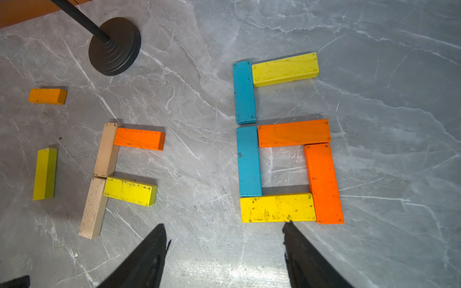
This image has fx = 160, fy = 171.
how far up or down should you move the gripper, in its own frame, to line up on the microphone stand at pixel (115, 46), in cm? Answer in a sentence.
The up/down offset of the microphone stand at pixel (115, 46) from the tool axis, in the tool frame, is 10.1 cm up.
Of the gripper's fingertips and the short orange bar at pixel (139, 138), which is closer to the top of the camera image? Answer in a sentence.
The short orange bar at pixel (139, 138) is nearer the top of the camera image than the gripper's fingertips.
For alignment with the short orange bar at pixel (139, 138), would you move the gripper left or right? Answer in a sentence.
To grasp the short orange bar at pixel (139, 138), the jaws have to slide left.
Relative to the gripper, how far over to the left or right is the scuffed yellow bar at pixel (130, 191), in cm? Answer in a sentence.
Relative to the jaws, the side-to-side position of the scuffed yellow bar at pixel (130, 191) is 15.5 cm to the left.
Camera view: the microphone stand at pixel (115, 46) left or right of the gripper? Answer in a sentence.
The microphone stand at pixel (115, 46) lies to the gripper's left.
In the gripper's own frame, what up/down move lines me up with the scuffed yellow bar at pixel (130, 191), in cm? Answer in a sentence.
The TCP, moving up or down in the gripper's frame to center on the scuffed yellow bar at pixel (130, 191), needs to go 9.6 cm down.
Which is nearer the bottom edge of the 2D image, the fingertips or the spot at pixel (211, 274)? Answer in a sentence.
The spot at pixel (211, 274) is nearer the bottom of the 2D image than the fingertips.
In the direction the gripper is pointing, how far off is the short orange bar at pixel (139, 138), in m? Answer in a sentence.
Along the gripper's pointing direction, the short orange bar at pixel (139, 138) lies ahead of the fingertips by 0.182 m.
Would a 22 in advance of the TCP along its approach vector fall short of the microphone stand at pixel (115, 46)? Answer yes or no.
No.
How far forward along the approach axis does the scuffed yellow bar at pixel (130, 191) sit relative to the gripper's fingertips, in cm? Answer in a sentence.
In the gripper's forward direction, the gap from the tips to the scuffed yellow bar at pixel (130, 191) measures 13.5 cm.
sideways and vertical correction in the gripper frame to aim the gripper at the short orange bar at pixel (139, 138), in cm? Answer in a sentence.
In the end effector's frame, pointing the fingers straight at the short orange bar at pixel (139, 138) calls for a shift of 14.8 cm to the left and 3.1 cm down.
